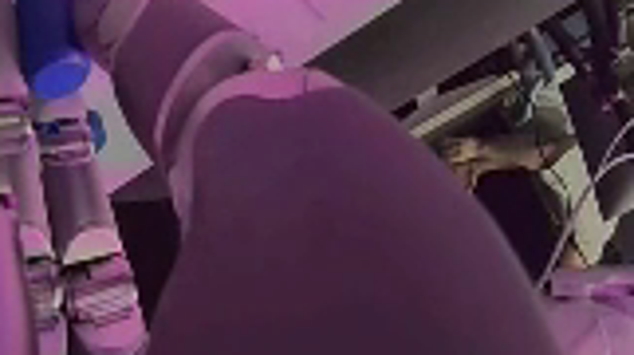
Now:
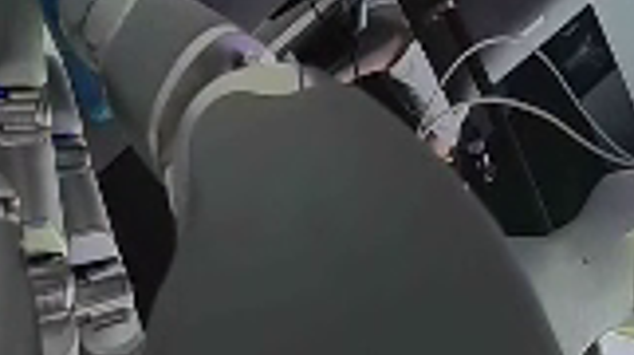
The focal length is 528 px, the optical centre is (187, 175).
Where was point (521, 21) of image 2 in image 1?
out of view
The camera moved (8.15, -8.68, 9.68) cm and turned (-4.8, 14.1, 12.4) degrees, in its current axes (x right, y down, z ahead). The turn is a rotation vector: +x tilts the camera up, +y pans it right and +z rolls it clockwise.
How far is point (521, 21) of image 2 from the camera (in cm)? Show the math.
In image 1: out of view, so can't triangulate
Depth: about 128.3 cm
